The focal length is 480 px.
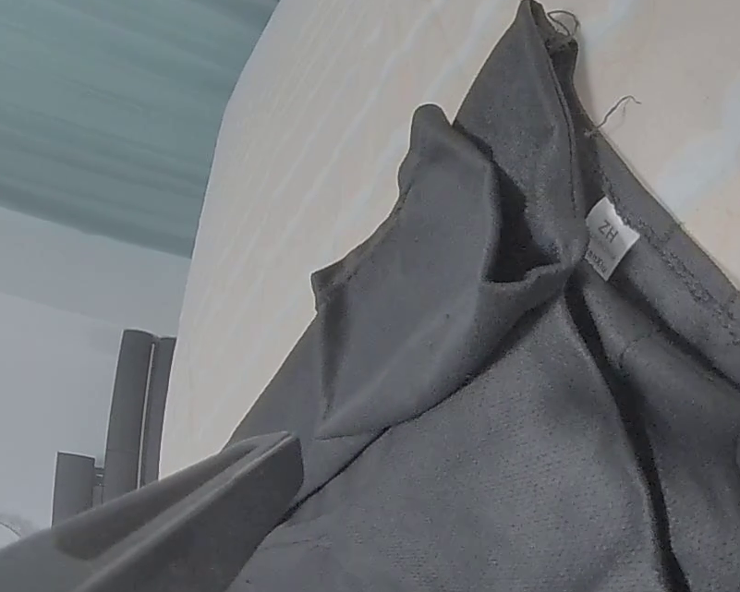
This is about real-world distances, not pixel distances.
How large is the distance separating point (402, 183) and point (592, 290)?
0.389ft

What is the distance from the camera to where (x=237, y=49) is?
1.663m

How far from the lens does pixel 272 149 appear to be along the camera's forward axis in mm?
605

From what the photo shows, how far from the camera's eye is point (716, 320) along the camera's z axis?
0.095 meters

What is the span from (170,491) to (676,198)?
0.435ft

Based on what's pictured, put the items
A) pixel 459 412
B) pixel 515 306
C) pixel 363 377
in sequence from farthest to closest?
pixel 363 377, pixel 459 412, pixel 515 306

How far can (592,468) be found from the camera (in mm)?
113

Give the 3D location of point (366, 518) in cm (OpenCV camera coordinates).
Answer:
(-0.5, 9.4, 20.3)

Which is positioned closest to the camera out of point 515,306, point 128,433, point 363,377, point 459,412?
point 515,306

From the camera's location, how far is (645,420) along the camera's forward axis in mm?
104

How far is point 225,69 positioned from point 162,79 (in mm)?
267

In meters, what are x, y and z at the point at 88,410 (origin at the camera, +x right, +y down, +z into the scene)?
(-1.445, 0.604, 2.401)

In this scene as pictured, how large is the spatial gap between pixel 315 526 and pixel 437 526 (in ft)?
0.354

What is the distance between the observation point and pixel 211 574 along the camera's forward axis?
7.6 centimetres

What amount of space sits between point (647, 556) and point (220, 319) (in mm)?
610

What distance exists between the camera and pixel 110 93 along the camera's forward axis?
1.796 meters

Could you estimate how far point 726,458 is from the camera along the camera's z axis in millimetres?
85

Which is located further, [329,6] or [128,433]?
[128,433]

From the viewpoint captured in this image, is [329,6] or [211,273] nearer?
[329,6]

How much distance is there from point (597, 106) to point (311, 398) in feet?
0.698

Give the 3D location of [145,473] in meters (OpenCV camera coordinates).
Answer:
(-1.037, 0.809, 2.167)

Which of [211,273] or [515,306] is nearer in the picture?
[515,306]

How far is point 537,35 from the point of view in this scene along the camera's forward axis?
14.7 centimetres
